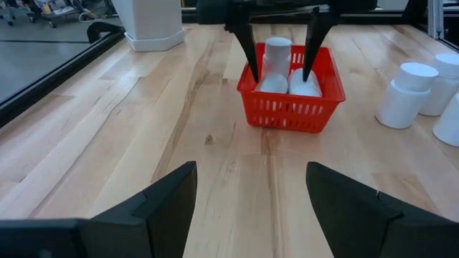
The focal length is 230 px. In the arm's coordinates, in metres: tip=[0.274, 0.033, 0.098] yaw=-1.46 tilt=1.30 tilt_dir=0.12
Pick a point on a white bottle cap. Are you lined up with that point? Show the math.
White bottle cap: at (414, 78)
Going straight down, the gripper lands: below the picture
Offset right in the picture ≈ 0.184 m
Offset up in the picture ≈ 0.156 m
Picture right, in the arm's axes = (cos(yaw), sin(yaw)) = (cos(-1.46), sin(-1.46)) = (0.111, -0.994)
Picture up, in the arm's axes = (-sin(yaw), cos(yaw)) = (0.994, 0.111)
Move = offset right * picture right + offset up * picture up = 0.184 * (0.111, -0.994) + 0.156 * (0.994, 0.111) = (0.175, -0.166) m
Target = tip + move = (0.274, 0.033) + (0.175, -0.166) = (0.449, -0.133) m
Distance to move = sqrt(0.175^2 + (-0.166)^2) = 0.241 m
Lined up (within 0.02 m)? 0.241 >= 0.02, so no
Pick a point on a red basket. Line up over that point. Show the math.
Red basket: at (282, 111)
Going straight down, the gripper lands: below the picture
Offset right in the picture ≈ 0.044 m
Offset up in the picture ≈ 0.146 m
Picture right, in the arm's axes = (cos(yaw), sin(yaw)) = (cos(-1.46), sin(-1.46)) = (0.111, -0.994)
Picture up, in the arm's axes = (-sin(yaw), cos(yaw)) = (0.994, 0.111)
Move = offset right * picture right + offset up * picture up = 0.044 * (0.111, -0.994) + 0.146 * (0.994, 0.111) = (0.150, -0.028) m
Target = tip + move = (0.274, 0.033) + (0.150, -0.028) = (0.424, 0.005) m
Distance to move = sqrt(0.150^2 + (-0.028)^2) = 0.153 m
Already lined up (within 0.02 m)? 0.153 >= 0.02, so no
